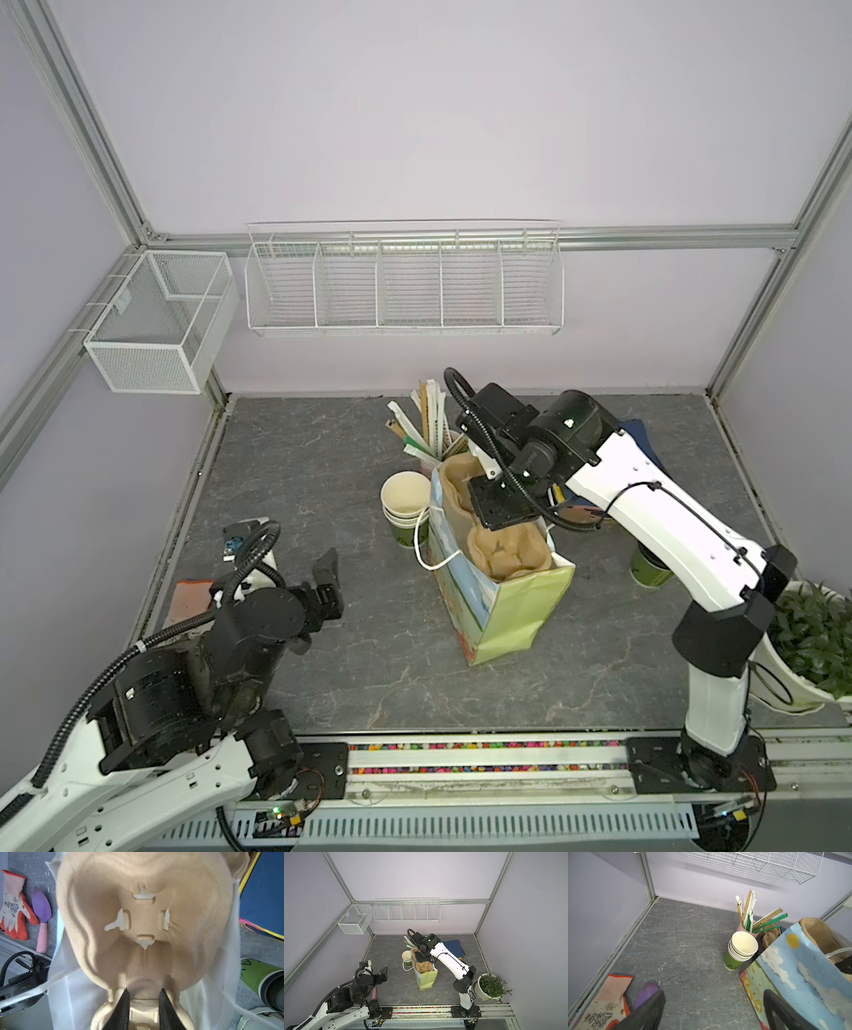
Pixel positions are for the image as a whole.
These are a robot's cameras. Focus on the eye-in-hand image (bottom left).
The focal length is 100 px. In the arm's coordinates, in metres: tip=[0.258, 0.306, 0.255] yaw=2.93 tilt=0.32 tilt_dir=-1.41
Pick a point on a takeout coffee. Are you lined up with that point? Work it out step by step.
Takeout coffee: at (261, 975)
Going straight down, the gripper lands at: (142, 994)
Error right in the picture ≈ 0.257 m
Error up in the picture ≈ -0.054 m, ignoring height (the point only appears above the landing spot because of the viewpoint)
Picture right, in the arm's axes = (cos(yaw), sin(yaw)) = (cos(2.93), sin(2.93)) = (-0.978, 0.210)
Picture up, in the arm's axes = (-sin(yaw), cos(yaw)) = (-0.210, -0.978)
Move = error right · picture right + error up · picture up = 0.257 · (-0.978, 0.210) + (-0.054) · (-0.210, -0.978) = (-0.240, 0.107) m
Goal = tip + move = (0.258, 0.306) + (-0.240, 0.107) = (0.018, 0.413) m
Distance to move = √((-0.240)² + 0.107²) = 0.263 m
Lined up (within 0.02 m)? 0.263 ≥ 0.02, so no
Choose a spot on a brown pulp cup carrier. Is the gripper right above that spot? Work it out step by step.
Brown pulp cup carrier: at (200, 913)
Going straight down, the gripper lands at: (142, 994)
Error right in the picture ≈ 0.039 m
Error up in the picture ≈ 0.069 m
Picture right, in the arm's axes = (cos(yaw), sin(yaw)) = (cos(2.93), sin(2.93)) = (-0.978, 0.210)
Picture up, in the arm's axes = (-sin(yaw), cos(yaw)) = (-0.210, -0.978)
Move = error right · picture right + error up · picture up = 0.039 · (-0.978, 0.210) + 0.069 · (-0.210, -0.978) = (-0.053, -0.059) m
Goal = tip + move = (0.258, 0.306) + (-0.053, -0.059) = (0.205, 0.247) m
Distance to move = √((-0.053)² + (-0.059)²) = 0.079 m
Lined up (within 0.02 m)? 0.079 ≥ 0.02, so no
